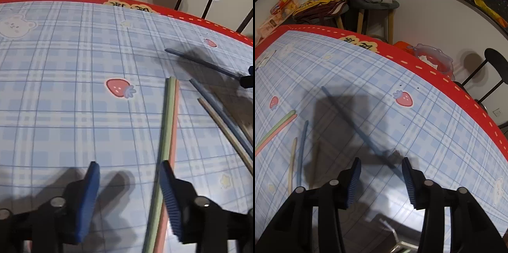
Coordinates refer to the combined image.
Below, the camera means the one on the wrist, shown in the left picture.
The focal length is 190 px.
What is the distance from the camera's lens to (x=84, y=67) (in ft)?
0.625

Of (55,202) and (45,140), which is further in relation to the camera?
(45,140)

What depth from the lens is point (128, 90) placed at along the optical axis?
191 millimetres

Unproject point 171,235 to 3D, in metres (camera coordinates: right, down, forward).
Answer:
(0.036, 0.089, 0.133)

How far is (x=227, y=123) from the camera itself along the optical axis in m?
0.207

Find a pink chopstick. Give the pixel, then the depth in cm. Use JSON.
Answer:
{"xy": [174, 138], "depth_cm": 17.7}

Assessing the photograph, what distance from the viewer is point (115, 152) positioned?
0.511ft

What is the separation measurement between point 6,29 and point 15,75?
0.095 meters

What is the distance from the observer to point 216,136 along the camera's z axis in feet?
0.637

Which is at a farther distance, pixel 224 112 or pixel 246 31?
pixel 246 31

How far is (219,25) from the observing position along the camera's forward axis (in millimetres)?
368

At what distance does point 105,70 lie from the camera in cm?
19.6

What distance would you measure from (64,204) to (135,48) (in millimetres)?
206

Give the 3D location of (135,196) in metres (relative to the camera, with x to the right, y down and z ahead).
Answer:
(0.007, 0.056, 0.142)

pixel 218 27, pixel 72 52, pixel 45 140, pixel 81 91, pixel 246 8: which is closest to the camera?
pixel 45 140

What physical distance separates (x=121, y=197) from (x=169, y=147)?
0.212ft

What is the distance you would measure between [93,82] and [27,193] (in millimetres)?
121

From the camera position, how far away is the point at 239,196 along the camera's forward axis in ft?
0.541
